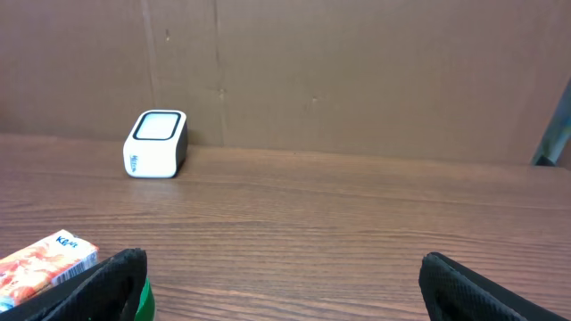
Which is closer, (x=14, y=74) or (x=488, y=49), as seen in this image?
(x=488, y=49)

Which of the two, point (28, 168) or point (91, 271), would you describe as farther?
point (28, 168)

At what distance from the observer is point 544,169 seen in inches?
23.32

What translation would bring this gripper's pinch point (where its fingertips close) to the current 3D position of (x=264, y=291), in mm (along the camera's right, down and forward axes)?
(-19, 104, 209)

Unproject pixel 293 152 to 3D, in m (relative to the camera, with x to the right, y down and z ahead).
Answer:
(0.024, -0.016, 0.633)

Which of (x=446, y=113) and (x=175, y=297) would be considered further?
(x=446, y=113)

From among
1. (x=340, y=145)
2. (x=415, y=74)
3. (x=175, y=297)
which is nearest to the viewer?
(x=175, y=297)

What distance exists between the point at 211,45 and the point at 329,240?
1.389 ft

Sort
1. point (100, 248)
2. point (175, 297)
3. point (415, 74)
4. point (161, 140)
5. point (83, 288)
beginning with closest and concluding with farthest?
point (83, 288) → point (175, 297) → point (100, 248) → point (161, 140) → point (415, 74)

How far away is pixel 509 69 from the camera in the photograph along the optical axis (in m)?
0.53

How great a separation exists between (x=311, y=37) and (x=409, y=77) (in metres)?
0.20

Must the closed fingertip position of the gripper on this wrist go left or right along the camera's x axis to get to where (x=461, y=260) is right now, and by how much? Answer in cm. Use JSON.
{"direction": "right", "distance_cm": 22.0}

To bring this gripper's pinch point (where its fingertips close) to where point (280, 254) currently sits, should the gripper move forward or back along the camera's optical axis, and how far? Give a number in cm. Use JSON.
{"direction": "forward", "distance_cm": 25.7}

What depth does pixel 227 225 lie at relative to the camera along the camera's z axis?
1.311 feet

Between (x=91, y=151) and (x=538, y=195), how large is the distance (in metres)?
0.86

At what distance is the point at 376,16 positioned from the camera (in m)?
0.51

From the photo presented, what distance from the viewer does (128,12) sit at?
549 millimetres

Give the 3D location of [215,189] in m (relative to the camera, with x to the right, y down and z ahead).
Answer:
(-0.112, 0.050, 0.481)

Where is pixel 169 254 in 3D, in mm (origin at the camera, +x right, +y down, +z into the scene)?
(-136, 114, 346)

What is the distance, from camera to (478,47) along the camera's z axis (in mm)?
519

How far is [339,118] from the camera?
0.60 meters

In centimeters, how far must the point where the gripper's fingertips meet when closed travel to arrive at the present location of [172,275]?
27.0

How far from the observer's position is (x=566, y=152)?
1.921 feet

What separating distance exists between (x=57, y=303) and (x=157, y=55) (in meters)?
0.61

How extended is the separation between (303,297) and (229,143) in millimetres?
417

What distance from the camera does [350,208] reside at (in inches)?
17.54

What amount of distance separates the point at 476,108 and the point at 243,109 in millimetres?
468
